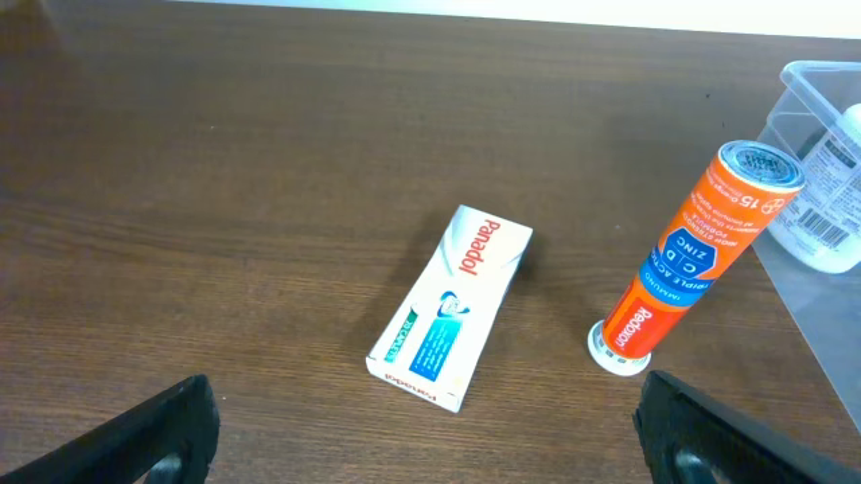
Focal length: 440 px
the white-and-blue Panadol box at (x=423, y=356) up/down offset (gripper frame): 7 cm down
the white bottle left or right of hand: Right
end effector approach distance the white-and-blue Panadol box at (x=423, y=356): 10 cm
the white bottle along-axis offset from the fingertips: 17 cm
